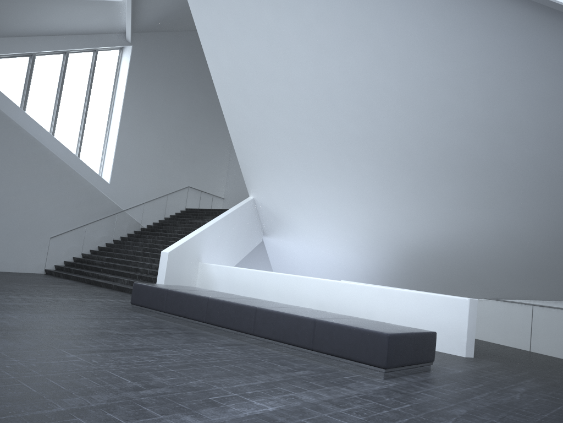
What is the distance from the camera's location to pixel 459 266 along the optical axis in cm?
1279

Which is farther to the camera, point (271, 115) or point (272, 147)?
point (272, 147)

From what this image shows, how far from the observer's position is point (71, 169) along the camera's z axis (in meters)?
17.9

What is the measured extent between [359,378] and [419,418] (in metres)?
1.50

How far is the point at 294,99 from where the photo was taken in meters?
12.8

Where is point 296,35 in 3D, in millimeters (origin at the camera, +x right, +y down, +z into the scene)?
(346, -4018, 11152)

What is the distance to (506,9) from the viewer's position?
7667 mm

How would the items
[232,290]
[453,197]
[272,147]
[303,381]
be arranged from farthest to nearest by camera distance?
[272,147], [232,290], [453,197], [303,381]

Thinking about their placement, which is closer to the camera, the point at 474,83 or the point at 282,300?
the point at 474,83

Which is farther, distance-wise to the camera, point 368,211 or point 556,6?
point 368,211

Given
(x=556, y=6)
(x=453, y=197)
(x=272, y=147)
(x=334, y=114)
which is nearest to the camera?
(x=556, y=6)

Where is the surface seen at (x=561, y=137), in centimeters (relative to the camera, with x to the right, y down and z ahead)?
(485, -128, 847)

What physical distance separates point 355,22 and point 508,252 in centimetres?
619

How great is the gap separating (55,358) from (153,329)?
279 cm

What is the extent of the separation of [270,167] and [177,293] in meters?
7.86

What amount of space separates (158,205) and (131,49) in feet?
22.3

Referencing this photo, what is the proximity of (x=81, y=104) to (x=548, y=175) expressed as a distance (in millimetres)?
16410

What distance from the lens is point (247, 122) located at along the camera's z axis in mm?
15120

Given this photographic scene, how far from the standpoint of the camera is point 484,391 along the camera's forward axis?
20.1 ft

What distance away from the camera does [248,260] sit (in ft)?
83.1

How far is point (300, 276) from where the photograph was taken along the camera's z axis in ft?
39.1

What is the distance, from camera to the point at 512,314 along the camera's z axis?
39.9 ft

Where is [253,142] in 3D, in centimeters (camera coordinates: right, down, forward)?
(-89, -220, 1567)
